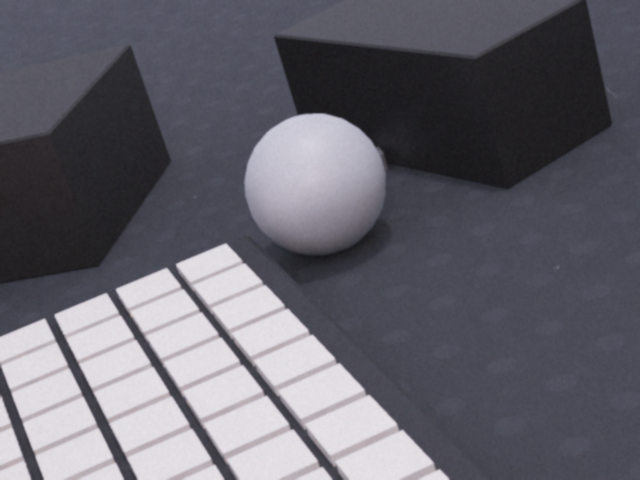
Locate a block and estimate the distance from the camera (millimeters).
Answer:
[454,81], 438 millimeters

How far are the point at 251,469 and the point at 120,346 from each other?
88 millimetres

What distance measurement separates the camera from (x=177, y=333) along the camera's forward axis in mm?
377

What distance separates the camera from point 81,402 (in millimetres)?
356

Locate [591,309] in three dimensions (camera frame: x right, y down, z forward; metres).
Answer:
(0.069, 0.018, 0.362)

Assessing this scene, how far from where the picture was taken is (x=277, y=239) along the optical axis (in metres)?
0.425

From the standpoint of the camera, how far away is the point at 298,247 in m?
0.423

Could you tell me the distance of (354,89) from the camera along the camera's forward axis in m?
0.484

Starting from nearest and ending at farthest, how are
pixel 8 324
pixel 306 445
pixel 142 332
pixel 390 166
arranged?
pixel 306 445
pixel 142 332
pixel 8 324
pixel 390 166

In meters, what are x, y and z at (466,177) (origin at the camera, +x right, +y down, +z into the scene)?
(0.047, -0.020, 0.456)

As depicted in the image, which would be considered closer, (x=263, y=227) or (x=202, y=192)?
(x=263, y=227)

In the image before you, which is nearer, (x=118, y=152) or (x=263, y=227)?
(x=263, y=227)

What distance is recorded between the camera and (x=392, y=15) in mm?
488

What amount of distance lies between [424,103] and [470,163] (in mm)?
25

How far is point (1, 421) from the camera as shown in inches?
14.15

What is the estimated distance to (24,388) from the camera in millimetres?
373

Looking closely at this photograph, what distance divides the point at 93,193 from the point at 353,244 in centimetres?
10.3
